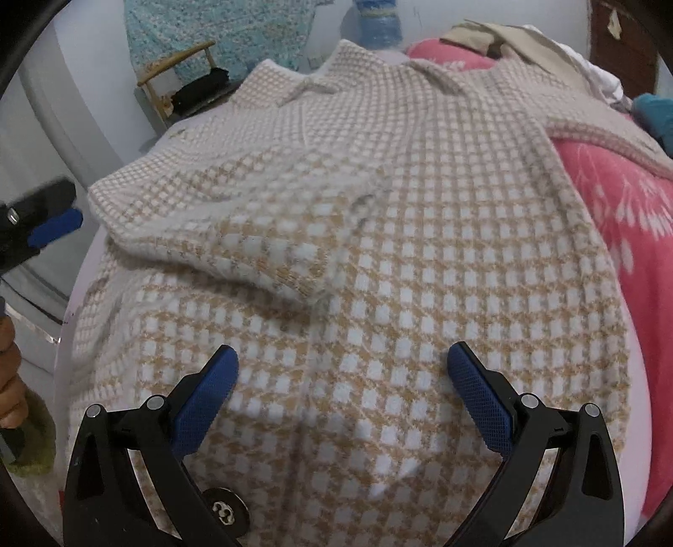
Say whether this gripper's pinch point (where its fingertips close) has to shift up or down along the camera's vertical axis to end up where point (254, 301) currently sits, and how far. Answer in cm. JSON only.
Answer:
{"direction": "up", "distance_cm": 2.4}

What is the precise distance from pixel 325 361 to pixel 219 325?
58 millimetres

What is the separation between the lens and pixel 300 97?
30.7 centimetres

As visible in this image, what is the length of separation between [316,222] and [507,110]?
0.199 m

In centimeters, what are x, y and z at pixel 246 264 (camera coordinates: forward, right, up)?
(11.4, -4.4, 0.5)

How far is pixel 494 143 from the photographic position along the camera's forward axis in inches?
5.81

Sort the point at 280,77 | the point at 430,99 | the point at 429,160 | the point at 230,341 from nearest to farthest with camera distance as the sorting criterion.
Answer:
the point at 230,341
the point at 429,160
the point at 430,99
the point at 280,77

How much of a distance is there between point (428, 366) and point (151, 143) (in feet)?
6.129

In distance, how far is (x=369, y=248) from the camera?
131 mm

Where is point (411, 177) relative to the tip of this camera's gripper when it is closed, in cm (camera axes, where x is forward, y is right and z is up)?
(3.0, 4.5, 10.2)

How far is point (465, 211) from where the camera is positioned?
0.132 metres

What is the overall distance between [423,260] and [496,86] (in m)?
0.234

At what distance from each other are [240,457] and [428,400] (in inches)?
3.26

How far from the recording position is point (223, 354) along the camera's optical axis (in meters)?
0.094

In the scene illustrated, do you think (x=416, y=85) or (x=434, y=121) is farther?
(x=416, y=85)

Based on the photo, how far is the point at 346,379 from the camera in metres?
0.098

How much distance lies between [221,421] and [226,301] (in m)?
0.062

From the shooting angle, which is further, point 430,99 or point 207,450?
point 430,99

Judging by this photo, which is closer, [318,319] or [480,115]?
[318,319]

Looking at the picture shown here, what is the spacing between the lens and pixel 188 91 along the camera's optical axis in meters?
0.755

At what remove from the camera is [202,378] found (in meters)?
0.078

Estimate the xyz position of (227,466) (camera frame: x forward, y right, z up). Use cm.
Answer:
(8.2, -5.0, -8.3)

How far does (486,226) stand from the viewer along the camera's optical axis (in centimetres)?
12.4

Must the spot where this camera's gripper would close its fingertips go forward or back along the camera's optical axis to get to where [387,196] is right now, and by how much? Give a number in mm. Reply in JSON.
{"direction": "forward", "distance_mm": 25}

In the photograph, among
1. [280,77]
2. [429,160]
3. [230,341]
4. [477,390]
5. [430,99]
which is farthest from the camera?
[280,77]

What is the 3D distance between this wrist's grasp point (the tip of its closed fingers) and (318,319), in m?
0.024

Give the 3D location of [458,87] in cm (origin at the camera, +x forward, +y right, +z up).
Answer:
(18.7, 11.5, 18.7)
